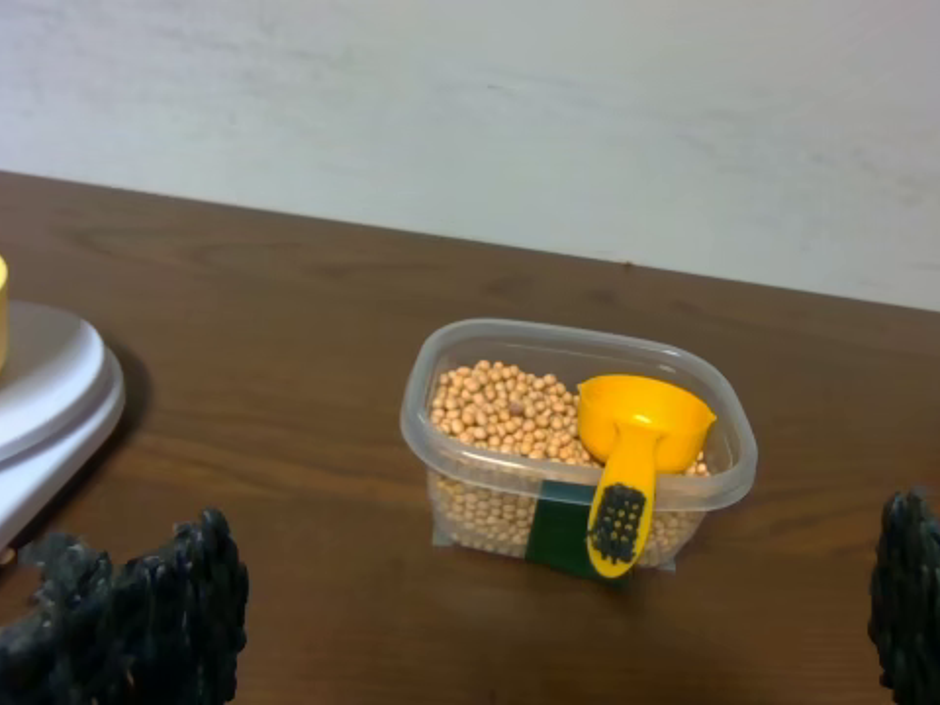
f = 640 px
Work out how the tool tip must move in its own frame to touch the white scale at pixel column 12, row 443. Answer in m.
left 0.225 metres; down 0.075 metres; forward 0.151 metres
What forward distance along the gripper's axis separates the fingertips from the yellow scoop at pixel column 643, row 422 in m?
approx. 0.183 metres
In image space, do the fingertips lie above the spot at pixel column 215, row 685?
yes
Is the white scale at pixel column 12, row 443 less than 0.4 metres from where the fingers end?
yes
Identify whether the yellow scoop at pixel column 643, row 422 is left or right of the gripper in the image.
right
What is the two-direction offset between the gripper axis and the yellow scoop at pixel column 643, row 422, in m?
right 0.045 metres; down 0.082 metres
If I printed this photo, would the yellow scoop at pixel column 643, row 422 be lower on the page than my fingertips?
no
